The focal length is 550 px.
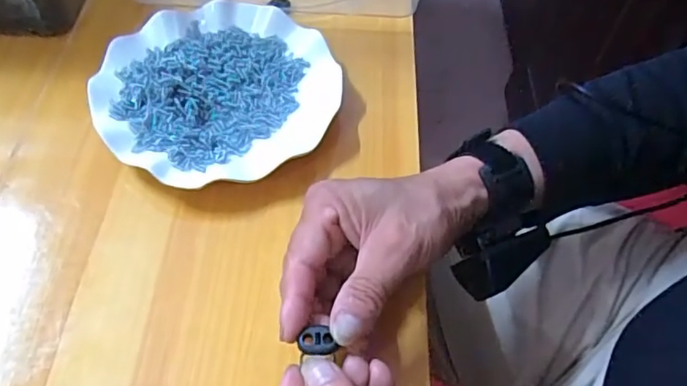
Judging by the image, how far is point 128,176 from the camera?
391 millimetres

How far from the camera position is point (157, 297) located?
1.146 feet

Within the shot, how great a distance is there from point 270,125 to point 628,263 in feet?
0.988

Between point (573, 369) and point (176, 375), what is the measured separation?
287 mm

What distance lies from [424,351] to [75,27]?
40.0cm

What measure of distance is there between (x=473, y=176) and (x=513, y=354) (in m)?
0.176

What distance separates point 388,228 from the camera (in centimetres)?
29.6

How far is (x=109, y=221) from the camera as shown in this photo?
376 mm

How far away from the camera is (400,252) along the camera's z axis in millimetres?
291

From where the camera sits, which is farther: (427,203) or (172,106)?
(172,106)

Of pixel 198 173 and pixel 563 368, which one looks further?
pixel 563 368

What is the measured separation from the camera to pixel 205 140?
0.399m

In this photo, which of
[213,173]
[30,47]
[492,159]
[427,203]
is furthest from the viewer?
[30,47]

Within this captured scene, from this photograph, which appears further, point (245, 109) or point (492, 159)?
point (245, 109)

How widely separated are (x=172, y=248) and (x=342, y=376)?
15.9cm

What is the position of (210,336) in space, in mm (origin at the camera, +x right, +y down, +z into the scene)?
(-80, 87, 335)

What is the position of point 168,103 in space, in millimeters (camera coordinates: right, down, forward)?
(-128, -66, 404)

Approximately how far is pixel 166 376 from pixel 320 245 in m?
0.122

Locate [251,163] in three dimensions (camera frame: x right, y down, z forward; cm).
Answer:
(-6.5, -2.1, 39.1)

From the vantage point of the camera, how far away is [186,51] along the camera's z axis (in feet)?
1.442

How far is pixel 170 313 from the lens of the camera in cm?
34.3

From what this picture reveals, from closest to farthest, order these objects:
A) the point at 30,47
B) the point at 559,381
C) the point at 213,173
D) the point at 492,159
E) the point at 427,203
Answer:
1. the point at 427,203
2. the point at 492,159
3. the point at 213,173
4. the point at 559,381
5. the point at 30,47

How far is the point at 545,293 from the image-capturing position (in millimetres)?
442
